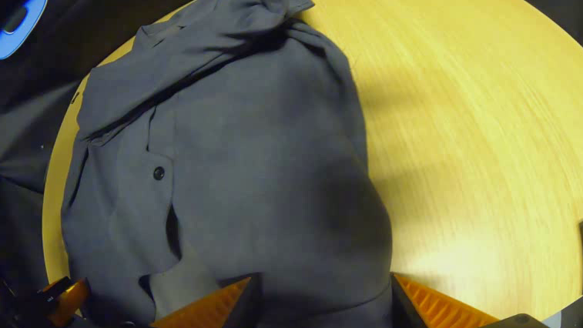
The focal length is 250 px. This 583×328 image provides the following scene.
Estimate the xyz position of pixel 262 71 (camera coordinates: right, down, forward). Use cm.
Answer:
(-3.1, -10.4, 23.0)

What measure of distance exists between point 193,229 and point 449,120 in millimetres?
223

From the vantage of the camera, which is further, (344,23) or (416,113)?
(344,23)

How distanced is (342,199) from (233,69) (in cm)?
19.4

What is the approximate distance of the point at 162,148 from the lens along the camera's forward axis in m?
0.23

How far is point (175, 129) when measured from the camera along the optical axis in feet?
0.78

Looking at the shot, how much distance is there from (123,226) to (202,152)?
0.13 m

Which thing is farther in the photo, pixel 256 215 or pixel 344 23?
pixel 344 23

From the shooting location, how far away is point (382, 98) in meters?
0.18

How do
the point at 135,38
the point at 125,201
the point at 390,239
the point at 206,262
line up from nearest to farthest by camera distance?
the point at 390,239
the point at 206,262
the point at 125,201
the point at 135,38

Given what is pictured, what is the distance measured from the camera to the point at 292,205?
0.545 ft

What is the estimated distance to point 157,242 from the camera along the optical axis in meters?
0.19

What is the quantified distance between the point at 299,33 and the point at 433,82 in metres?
0.14

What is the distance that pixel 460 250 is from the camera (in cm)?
11.9

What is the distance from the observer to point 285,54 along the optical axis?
0.23m

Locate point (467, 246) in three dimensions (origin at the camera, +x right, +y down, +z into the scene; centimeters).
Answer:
(11.0, 5.8, 11.9)

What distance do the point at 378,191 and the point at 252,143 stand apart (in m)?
0.11

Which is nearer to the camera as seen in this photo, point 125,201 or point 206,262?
point 206,262

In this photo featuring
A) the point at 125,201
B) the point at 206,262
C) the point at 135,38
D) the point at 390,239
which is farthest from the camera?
the point at 135,38

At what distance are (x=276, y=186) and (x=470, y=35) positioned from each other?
0.27m

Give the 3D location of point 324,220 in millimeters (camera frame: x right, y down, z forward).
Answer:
(21, 41, 153)

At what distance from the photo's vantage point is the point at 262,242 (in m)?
0.16

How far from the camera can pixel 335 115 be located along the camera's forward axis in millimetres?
182
